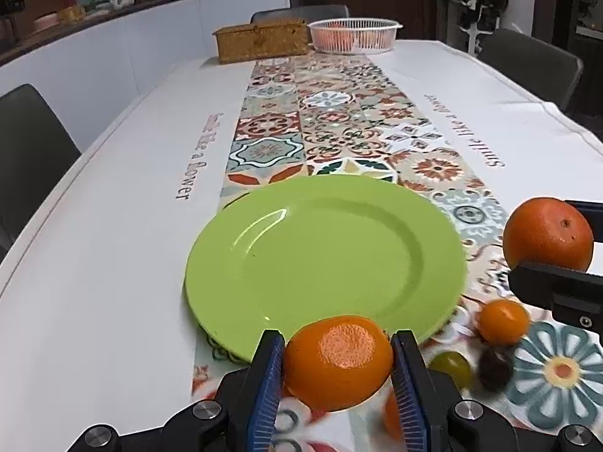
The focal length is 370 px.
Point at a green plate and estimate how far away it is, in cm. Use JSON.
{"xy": [302, 251], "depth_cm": 30.9}
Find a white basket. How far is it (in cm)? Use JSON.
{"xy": [346, 34], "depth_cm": 88.4}
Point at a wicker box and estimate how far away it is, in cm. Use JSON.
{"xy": [272, 37], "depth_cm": 88.5}
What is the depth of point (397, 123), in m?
0.519
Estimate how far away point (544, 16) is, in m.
1.419
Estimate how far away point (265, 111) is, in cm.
58.3
